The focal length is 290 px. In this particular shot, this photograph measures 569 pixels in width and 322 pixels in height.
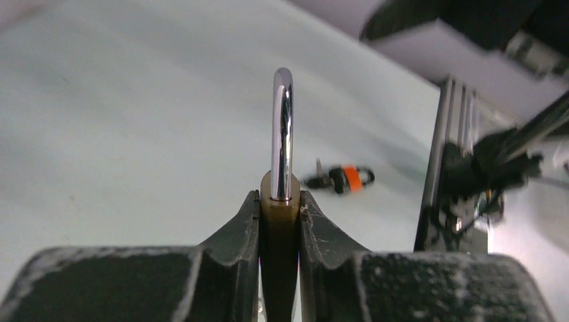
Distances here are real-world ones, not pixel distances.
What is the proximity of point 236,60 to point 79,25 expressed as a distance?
0.837ft

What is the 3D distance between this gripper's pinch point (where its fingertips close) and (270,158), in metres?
0.306

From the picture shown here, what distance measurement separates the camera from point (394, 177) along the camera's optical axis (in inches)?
20.14

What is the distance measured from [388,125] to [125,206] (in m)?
0.471

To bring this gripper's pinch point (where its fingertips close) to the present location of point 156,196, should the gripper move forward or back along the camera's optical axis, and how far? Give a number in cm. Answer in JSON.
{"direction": "forward", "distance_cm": 22.7}

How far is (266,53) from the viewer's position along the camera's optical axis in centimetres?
56.0

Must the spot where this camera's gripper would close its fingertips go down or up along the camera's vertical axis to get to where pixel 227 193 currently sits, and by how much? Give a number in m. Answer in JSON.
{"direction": "down", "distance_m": 0.026}

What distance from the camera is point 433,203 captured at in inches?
19.82

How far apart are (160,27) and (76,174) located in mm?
301

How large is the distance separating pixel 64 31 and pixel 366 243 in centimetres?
57.3

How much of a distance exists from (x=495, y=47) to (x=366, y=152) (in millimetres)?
361

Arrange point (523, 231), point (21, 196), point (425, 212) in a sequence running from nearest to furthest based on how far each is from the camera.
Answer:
point (21, 196)
point (425, 212)
point (523, 231)

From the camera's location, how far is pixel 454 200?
1.670ft

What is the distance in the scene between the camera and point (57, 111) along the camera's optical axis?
0.389m

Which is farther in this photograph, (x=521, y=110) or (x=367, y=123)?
(x=521, y=110)

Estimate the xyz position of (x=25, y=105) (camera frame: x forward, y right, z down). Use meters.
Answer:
(0.380, -0.347, -0.074)

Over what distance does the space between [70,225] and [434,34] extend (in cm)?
75.2

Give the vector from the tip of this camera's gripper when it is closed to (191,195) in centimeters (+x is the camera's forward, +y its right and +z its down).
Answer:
(24.1, -12.7, 2.7)

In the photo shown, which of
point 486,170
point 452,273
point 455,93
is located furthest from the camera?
point 455,93

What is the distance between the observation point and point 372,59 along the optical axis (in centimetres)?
65.4

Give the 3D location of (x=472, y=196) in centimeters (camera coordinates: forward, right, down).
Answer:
(50.3, 32.6, 6.1)

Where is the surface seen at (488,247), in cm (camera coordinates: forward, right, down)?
(49.7, 35.1, 14.9)

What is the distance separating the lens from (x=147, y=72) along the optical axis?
0.460m

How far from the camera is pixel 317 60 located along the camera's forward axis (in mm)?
595

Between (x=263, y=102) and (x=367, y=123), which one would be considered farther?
(x=367, y=123)

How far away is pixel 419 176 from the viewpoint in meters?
0.530

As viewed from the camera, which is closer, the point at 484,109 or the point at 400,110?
the point at 400,110
